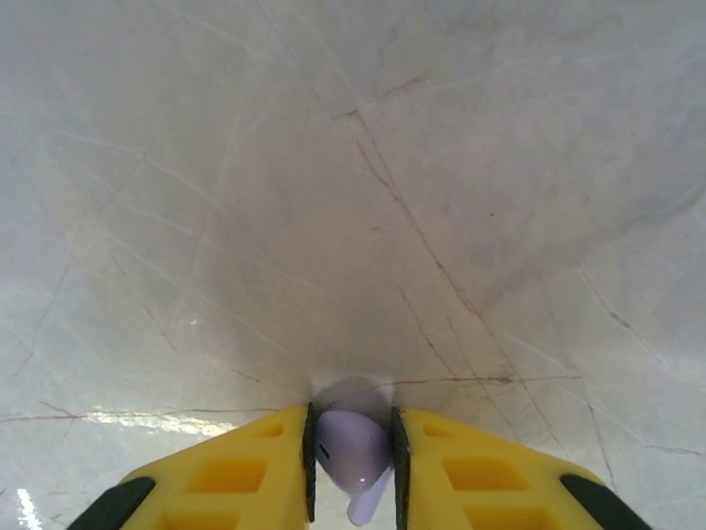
The range from the camera to the spot at (648,276) is 2.9 in.
The range from the camera to the spot at (186,322) is 3.4 in.
The range from the camera to the table seen at (332,166) is 2.8 in.
The range from the camera to the spot at (440,294) is 3.1 in.
The range from the camera to the spot at (249,213) is 3.0 in.
